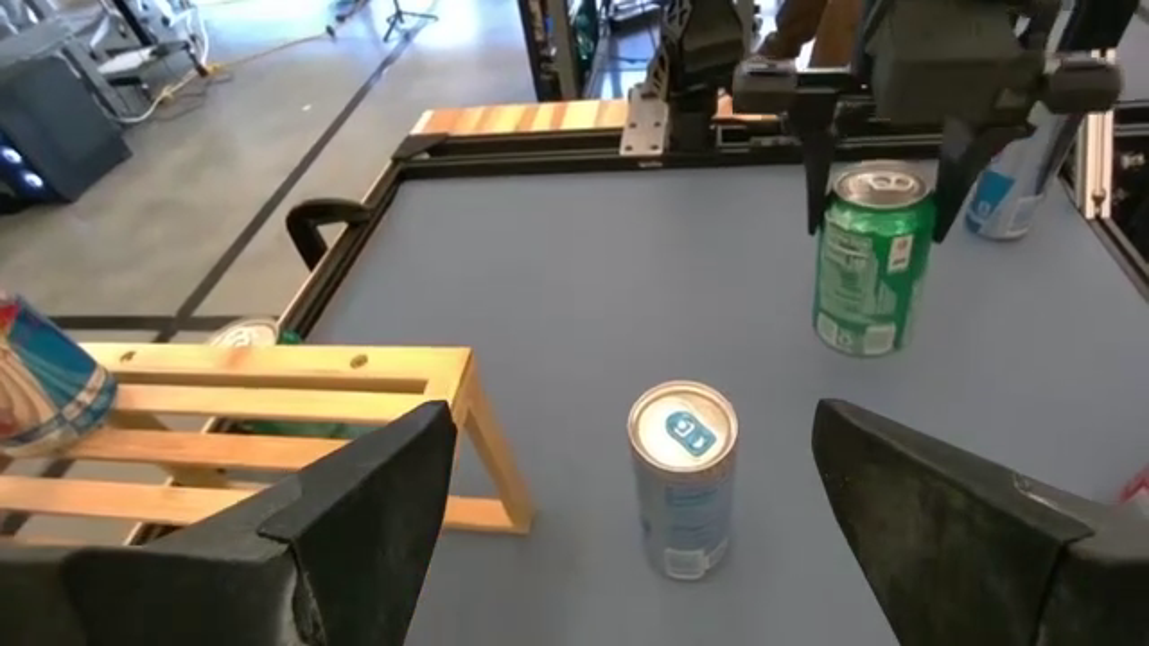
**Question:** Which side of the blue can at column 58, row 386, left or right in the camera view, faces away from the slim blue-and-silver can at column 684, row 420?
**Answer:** left

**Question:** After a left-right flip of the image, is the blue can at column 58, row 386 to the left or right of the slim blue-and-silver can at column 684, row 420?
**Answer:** right

